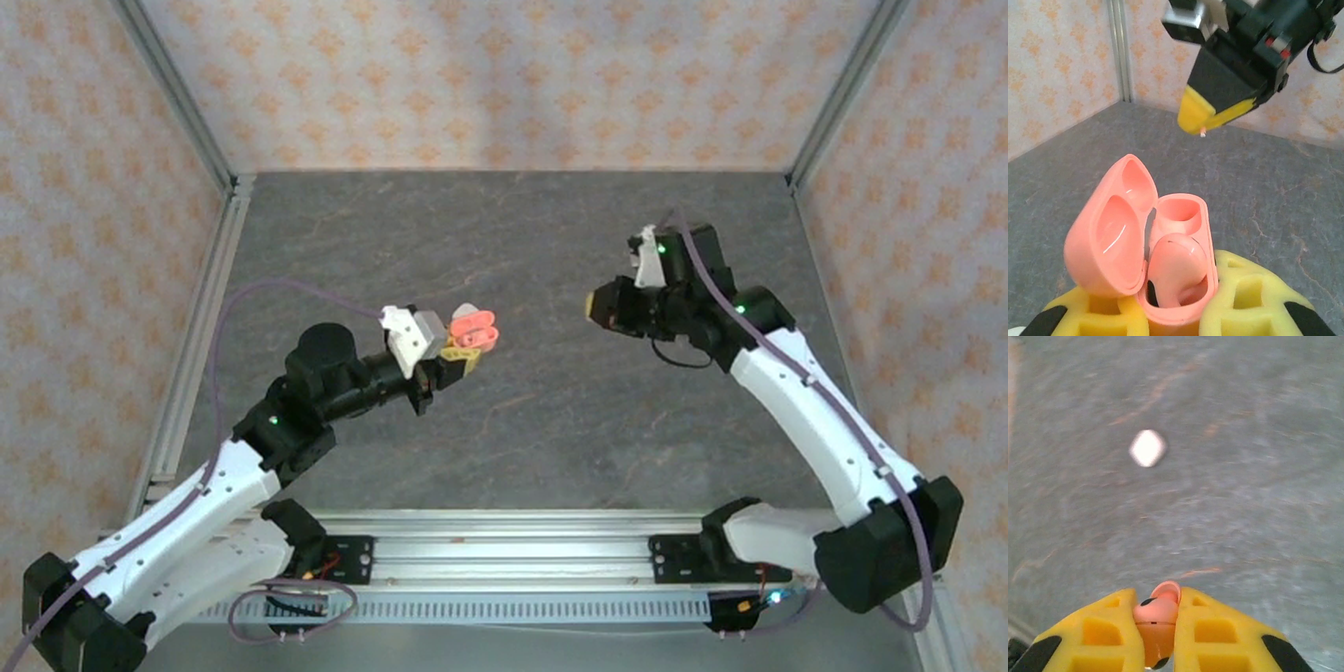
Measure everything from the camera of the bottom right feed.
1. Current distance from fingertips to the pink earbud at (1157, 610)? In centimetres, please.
About 1.8cm.
